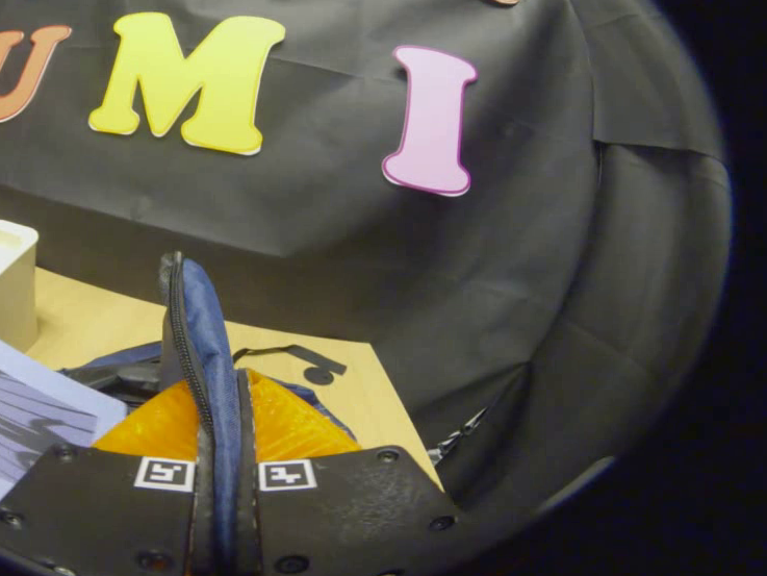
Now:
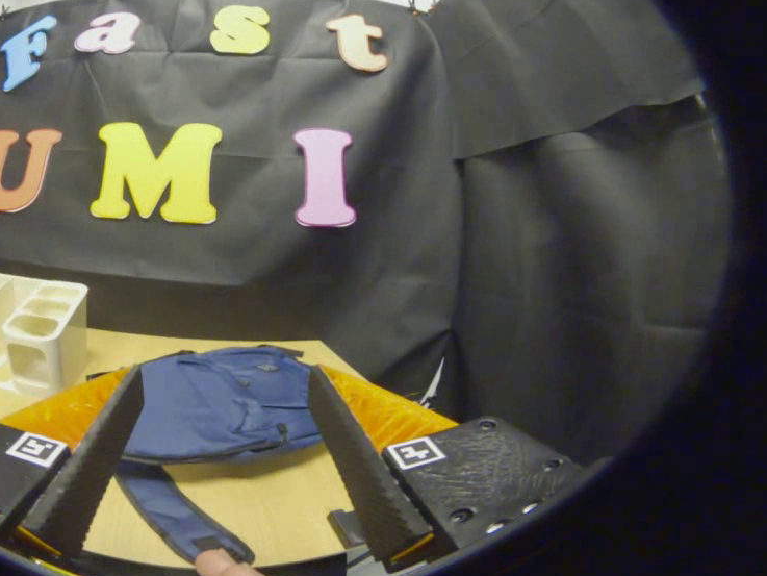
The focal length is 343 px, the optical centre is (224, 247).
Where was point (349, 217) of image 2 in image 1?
[460, 183]
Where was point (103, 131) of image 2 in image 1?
[120, 23]
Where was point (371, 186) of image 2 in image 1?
[491, 147]
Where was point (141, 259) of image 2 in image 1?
[144, 196]
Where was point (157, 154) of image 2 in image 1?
[188, 51]
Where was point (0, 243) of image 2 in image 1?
out of view
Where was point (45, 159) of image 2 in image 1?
[46, 59]
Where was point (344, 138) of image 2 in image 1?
[467, 70]
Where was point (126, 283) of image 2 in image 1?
[120, 228]
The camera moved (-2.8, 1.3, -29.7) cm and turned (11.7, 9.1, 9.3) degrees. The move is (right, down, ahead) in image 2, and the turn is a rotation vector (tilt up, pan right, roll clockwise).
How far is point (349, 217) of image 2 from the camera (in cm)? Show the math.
Match in image 1: (460, 183)
Lens distortion: too large to triangulate
Depth by eye ≈ 85.5 cm
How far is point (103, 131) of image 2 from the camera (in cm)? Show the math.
Match in image 1: (120, 23)
Lens distortion: too large to triangulate
Depth by eye ≈ 89.7 cm
